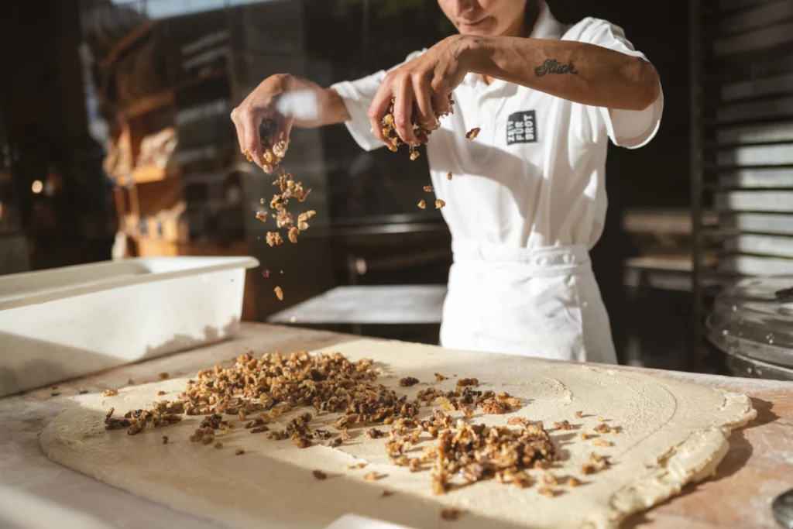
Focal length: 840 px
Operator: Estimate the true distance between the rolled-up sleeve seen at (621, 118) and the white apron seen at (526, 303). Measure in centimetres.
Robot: 41.5 centimetres
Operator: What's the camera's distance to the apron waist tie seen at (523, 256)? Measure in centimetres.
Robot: 175.7 centimetres
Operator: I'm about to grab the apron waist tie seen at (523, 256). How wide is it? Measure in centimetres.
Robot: 4.3 centimetres
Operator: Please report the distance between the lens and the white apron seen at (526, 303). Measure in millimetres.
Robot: 1738 millimetres
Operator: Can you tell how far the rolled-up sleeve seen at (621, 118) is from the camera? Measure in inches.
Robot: 63.1 inches
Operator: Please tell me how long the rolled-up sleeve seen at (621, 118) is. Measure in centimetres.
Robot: 25.3 centimetres
